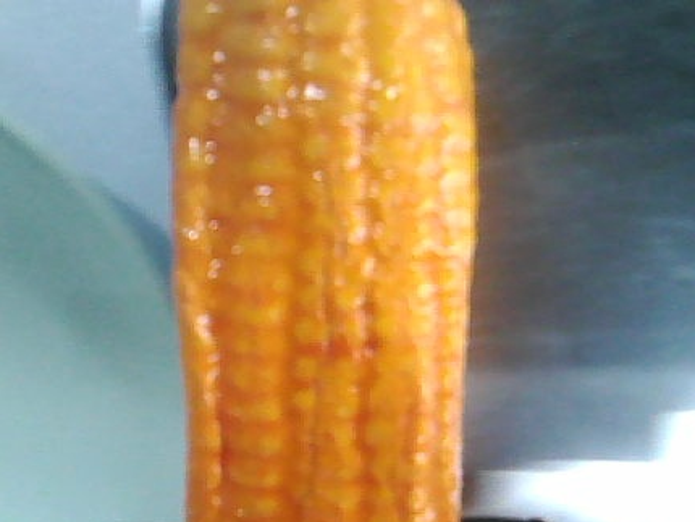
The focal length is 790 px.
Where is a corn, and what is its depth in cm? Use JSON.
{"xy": [328, 178], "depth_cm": 9.5}
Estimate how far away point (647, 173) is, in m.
0.139
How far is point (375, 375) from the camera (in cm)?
10.0
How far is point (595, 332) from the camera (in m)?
0.146
